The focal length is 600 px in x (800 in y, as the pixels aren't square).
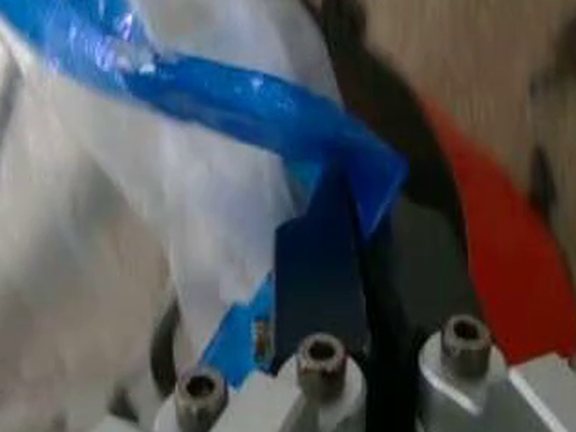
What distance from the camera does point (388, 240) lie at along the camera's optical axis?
0.377ft

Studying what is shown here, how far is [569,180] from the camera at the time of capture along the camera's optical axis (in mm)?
350

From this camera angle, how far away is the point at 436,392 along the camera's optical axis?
0.284 ft

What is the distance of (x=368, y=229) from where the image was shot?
121 mm

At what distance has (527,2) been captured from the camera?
0.386 meters

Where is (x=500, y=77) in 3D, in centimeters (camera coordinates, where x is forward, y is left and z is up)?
(39.4, -14.1, 6.9)

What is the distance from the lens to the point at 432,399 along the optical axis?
88mm

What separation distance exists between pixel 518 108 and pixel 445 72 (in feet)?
0.208

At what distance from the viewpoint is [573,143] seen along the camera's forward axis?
1.150 ft

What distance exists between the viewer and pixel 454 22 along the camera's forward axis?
42.7 centimetres

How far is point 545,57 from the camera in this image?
1.217 feet

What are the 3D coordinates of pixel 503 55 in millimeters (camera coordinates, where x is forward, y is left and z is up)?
(394, -144, 80)

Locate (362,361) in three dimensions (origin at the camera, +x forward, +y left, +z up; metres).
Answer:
(0.091, -0.011, -0.017)
